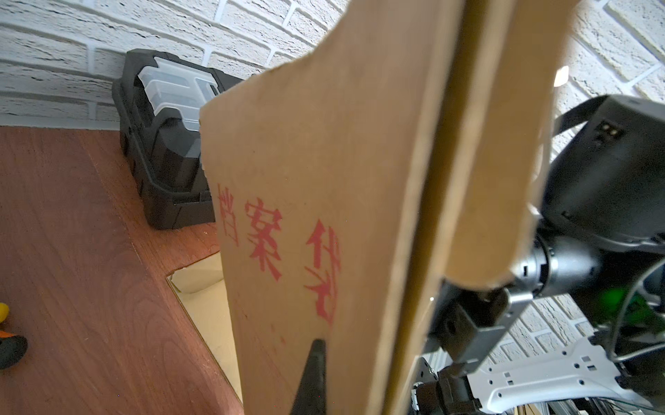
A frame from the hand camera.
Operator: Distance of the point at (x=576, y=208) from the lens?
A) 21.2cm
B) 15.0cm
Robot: B
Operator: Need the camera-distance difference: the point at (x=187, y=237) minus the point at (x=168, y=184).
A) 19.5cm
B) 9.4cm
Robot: B
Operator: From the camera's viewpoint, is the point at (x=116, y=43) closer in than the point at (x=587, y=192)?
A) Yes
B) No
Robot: B
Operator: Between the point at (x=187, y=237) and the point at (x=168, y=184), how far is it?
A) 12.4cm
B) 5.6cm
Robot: A
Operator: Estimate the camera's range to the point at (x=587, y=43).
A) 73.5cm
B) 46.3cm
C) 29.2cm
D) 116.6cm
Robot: B
